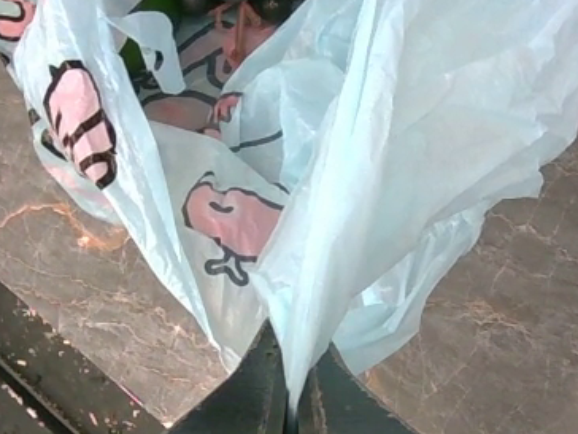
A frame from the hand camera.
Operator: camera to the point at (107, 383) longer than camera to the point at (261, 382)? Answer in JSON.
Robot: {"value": true}
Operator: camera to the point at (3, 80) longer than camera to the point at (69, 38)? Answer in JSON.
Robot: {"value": true}
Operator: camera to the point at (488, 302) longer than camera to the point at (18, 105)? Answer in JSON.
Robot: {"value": false}
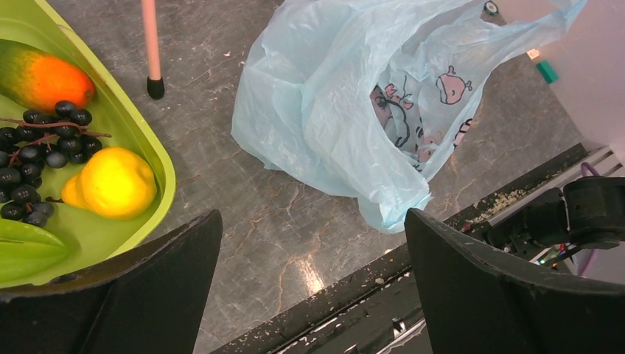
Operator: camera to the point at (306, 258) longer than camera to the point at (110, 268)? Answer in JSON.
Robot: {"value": true}
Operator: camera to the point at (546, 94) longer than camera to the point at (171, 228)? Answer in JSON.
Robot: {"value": true}
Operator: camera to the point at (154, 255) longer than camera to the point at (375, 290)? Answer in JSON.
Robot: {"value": false}
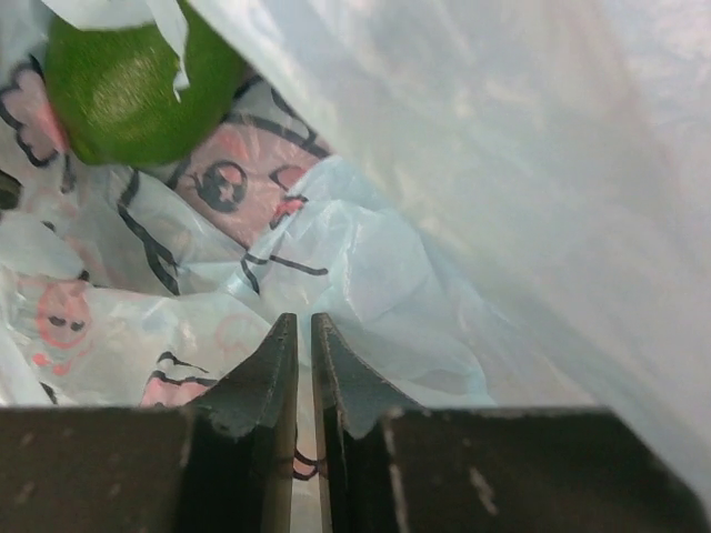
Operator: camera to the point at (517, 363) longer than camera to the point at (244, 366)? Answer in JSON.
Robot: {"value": true}
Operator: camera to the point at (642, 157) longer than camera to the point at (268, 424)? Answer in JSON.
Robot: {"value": true}
